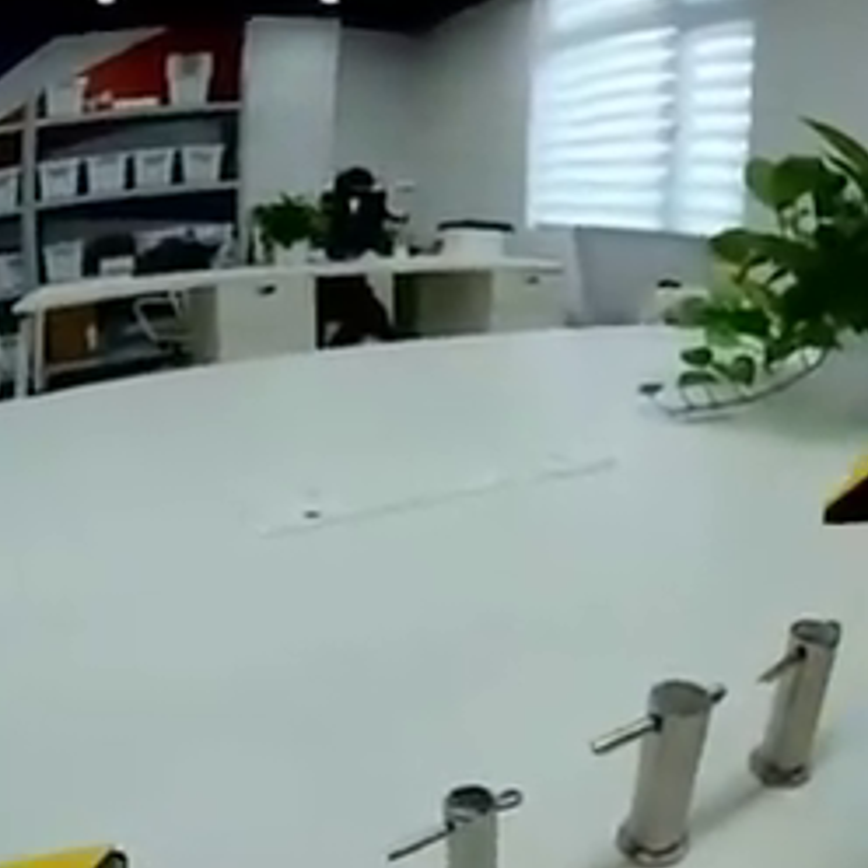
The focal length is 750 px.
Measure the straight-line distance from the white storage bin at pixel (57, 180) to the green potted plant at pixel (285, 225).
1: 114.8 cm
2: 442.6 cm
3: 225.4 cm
3

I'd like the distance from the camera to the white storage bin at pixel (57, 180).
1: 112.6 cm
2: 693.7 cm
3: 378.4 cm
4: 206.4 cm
3

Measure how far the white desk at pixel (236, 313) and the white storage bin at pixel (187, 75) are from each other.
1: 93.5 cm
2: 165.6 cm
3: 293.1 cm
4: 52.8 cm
3

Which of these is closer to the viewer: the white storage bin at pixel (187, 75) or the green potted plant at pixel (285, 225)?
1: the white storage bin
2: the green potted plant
2

